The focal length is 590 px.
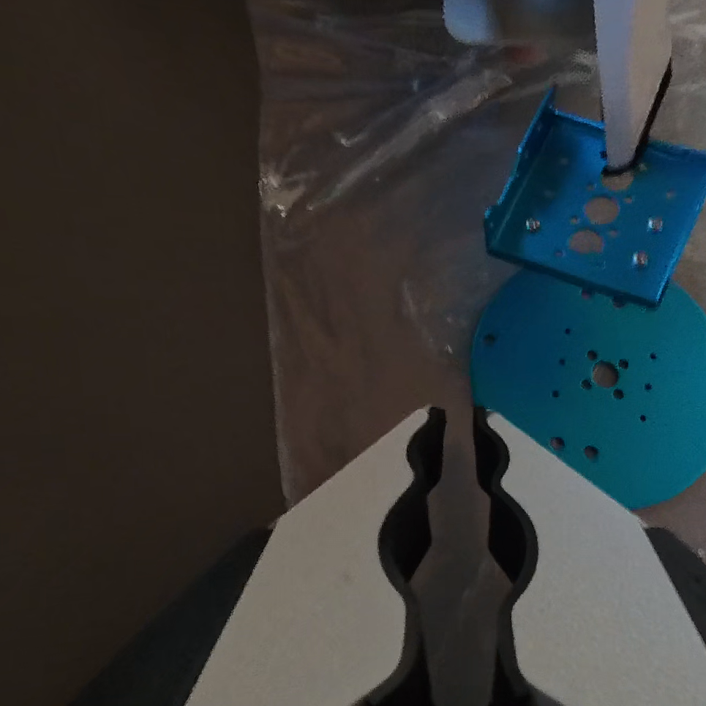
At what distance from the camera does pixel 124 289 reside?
0.18 meters

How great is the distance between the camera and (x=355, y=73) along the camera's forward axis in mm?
209

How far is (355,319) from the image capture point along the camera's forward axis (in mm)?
175

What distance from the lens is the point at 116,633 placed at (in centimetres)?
14.3

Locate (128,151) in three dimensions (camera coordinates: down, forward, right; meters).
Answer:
(-0.052, 0.198, -0.059)

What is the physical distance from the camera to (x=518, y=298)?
0.18m

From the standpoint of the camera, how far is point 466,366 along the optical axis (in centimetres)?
16.9

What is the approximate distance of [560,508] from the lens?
9.1 cm

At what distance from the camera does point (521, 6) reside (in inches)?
7.02

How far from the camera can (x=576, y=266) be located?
0.464 ft
